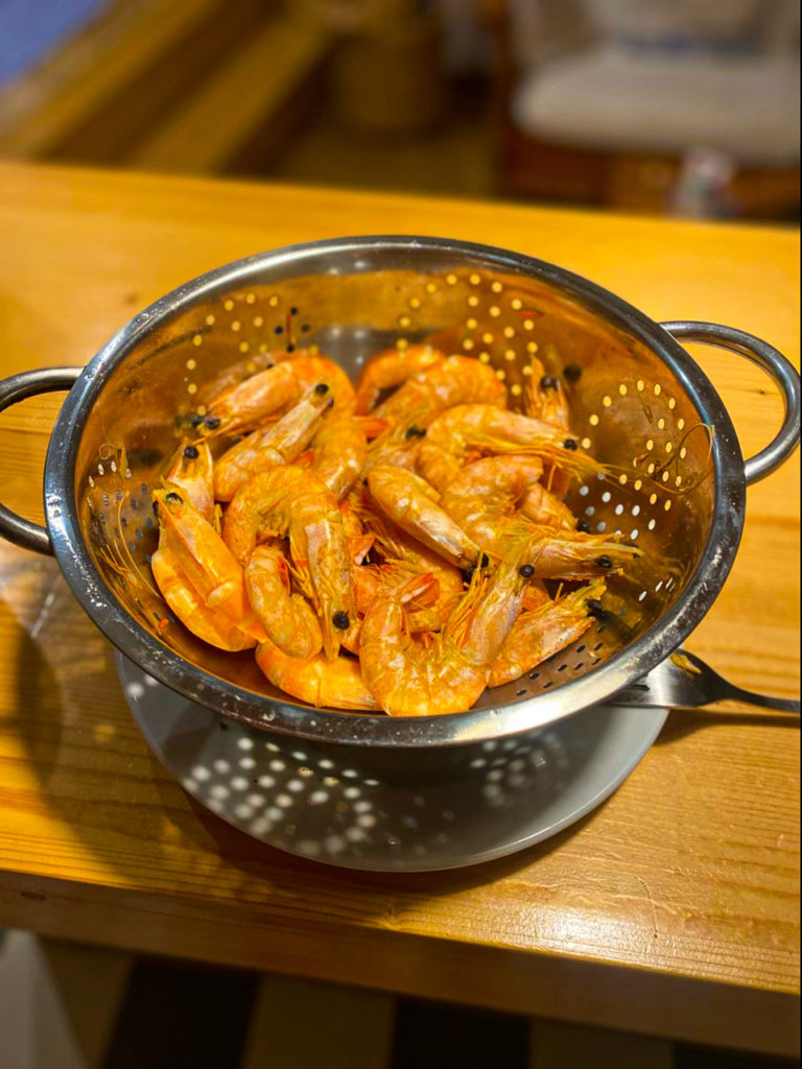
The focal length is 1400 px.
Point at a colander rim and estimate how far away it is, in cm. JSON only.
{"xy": [392, 726], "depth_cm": 44.0}
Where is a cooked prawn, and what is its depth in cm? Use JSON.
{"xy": [513, 527], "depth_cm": 55.9}
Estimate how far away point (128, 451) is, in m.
0.55
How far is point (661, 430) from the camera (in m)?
0.54
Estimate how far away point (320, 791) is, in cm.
50.9
